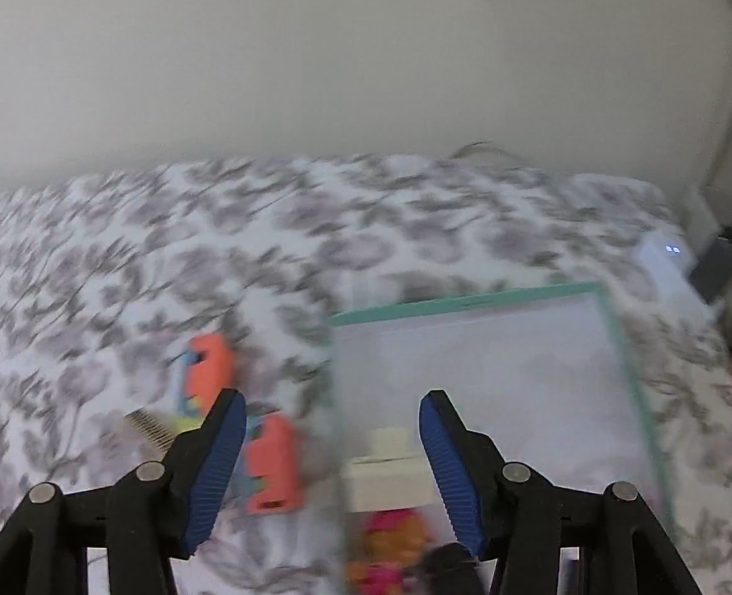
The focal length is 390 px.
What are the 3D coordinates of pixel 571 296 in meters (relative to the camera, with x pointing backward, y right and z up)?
(-0.306, 0.180, 0.001)

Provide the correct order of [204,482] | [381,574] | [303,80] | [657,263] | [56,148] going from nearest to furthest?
[204,482], [381,574], [657,263], [303,80], [56,148]

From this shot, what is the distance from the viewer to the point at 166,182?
1.495 ft

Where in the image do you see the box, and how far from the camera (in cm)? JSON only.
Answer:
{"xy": [462, 301], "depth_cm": 29.6}

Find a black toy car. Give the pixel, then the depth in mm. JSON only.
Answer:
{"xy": [452, 585], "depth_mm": 180}

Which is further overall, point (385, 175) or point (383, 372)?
point (385, 175)

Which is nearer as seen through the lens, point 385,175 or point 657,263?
point 657,263

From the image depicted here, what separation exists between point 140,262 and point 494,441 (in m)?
0.39

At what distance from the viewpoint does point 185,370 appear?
0.920ft

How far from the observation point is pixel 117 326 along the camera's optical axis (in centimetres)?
32.5

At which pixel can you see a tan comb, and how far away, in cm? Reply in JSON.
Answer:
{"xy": [152, 427], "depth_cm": 25.3}

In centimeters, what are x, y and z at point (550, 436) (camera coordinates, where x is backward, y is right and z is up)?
(-25.2, 13.8, -10.1)

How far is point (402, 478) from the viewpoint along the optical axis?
0.22 meters

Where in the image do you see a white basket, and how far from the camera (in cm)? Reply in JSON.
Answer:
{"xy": [389, 472], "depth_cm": 22.9}

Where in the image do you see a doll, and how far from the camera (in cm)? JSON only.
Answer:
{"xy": [386, 563], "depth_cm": 18.2}

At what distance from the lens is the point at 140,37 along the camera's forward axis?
35.3 centimetres

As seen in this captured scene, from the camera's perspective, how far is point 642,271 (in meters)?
0.34

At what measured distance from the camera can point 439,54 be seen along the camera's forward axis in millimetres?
369

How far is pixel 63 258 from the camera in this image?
1.288 feet

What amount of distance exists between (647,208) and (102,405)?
2.087 ft

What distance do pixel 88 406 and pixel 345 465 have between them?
240 mm

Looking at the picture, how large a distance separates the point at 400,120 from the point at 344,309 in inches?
10.25
